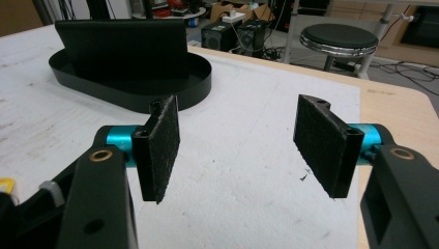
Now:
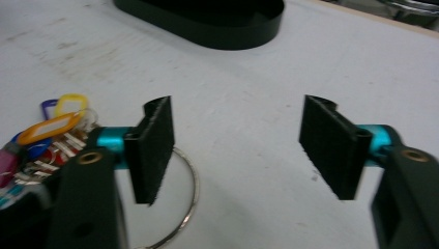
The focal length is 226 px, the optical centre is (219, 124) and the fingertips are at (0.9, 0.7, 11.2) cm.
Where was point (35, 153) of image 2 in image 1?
out of view
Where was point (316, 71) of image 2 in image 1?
[241, 123]
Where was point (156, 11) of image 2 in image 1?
[95, 86]
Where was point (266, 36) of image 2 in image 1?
[199, 96]
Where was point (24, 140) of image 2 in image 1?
out of view
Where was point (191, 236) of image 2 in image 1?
out of view
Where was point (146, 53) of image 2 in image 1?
[84, 126]
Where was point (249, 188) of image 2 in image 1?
out of view
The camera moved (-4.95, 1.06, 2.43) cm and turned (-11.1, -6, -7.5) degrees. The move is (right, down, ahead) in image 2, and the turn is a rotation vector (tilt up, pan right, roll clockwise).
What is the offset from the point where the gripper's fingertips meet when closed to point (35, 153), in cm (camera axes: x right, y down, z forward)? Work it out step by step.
Same point in image 1: out of view, so can't triangulate
Depth ≈ 15.9 cm
Right of the camera ≈ -13.1 cm
Down from the camera ≈ 2.1 cm
From the fingertips = (right, down, depth) − fingertips = (-13.1, 2.1, 15.9) − (0.9, 0.7, 11.2) = (-14.0, 1.4, 4.7) cm
Would the fingertips close on that exact spot? no
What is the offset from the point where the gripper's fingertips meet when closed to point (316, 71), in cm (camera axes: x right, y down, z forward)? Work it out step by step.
Same point in image 1: (241, 123)
Lens distortion: small
With the camera's turn undone = (241, 123) rotated by (11.1, 6, 7.5) degrees = (269, 83)
Parallax in x = 269 − 316 = -47 px
Pixels from centre = 269 − 219 = 50 px
Depth = (focal length × move right − pixels from centre × move ahead) ÷ parallax = (226 × (-4.95) − 50 × 2.43) ÷ (-47) = (-1118.7 − 121.5) ÷ (-47) = -1240.2 ÷ (-47) = 26.4 cm
Right of the camera = (x − centre x) × depth ÷ focal length = (316 − 219) × 26.4 ÷ 226 = 11.3 cm
Down from the camera = (y − centre y) × depth ÷ focal length = (71 − 124) × 26.4 ÷ 226 = -6.2 cm
From the fingertips = (right, down, depth) − fingertips = (11.3, -6.2, 26.4) − (0.9, 0.7, 11.2) = (10.4, -6.9, 15.2) cm
Would the fingertips close on that exact spot? no
